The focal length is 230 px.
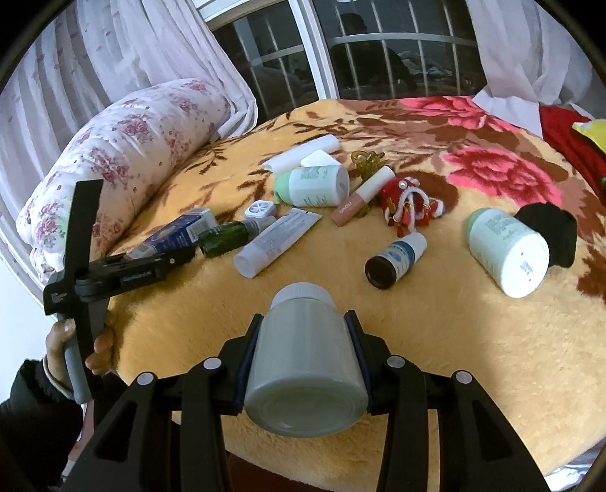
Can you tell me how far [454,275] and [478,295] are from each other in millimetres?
27

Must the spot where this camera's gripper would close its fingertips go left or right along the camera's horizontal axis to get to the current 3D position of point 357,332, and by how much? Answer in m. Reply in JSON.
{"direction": "right", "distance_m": 0.021}

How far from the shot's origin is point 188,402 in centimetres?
5.4

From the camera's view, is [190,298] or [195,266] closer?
[190,298]

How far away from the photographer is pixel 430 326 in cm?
11.9

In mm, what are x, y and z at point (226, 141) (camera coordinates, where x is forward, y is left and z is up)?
(563, 219, 338)

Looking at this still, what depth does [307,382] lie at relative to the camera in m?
0.06

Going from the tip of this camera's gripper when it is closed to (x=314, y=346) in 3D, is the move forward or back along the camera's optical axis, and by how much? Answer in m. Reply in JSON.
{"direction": "back", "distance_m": 0.054}

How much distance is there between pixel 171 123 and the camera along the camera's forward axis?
0.40 m

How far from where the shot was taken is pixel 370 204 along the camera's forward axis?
241 mm

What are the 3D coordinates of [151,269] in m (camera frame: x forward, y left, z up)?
(0.168, 0.131, -0.006)

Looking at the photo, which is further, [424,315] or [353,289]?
[353,289]

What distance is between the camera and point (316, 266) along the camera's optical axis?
0.18 m

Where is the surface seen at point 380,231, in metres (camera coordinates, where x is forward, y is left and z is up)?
(0.213, -0.072, 0.029)

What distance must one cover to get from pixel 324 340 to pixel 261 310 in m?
0.09

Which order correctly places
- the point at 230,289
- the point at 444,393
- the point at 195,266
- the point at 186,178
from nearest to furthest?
the point at 444,393 < the point at 230,289 < the point at 195,266 < the point at 186,178

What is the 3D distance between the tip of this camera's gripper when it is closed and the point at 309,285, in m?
0.03

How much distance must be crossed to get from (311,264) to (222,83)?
0.68m

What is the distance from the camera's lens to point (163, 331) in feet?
0.54

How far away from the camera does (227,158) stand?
47.6cm

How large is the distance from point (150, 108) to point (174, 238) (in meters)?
0.42

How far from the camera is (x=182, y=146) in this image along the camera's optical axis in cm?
45.9

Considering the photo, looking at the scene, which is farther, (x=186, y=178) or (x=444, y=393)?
(x=186, y=178)

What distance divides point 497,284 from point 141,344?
28.7 cm

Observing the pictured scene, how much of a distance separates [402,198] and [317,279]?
10.3cm

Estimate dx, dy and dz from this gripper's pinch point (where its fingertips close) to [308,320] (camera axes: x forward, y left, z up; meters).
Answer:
(-0.038, 0.000, 0.013)

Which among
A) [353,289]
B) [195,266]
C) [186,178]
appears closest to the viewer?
[353,289]
